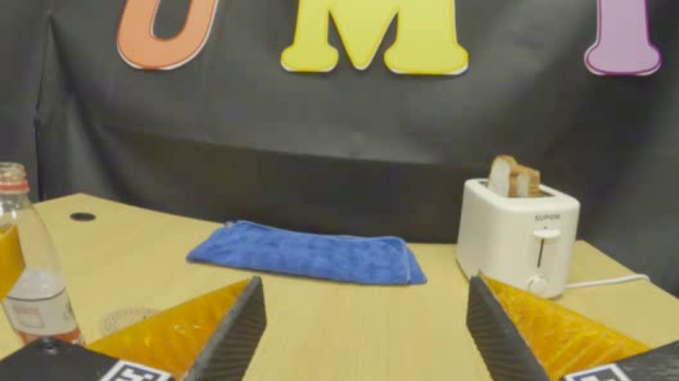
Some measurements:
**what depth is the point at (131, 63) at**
845 millimeters from the camera.

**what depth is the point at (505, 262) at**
483 millimeters from the camera.

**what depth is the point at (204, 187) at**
833 millimeters from the camera.

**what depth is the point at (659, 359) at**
68 millimeters from the camera.

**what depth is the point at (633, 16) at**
497 millimeters from the camera.

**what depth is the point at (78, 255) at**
562 millimeters from the camera.

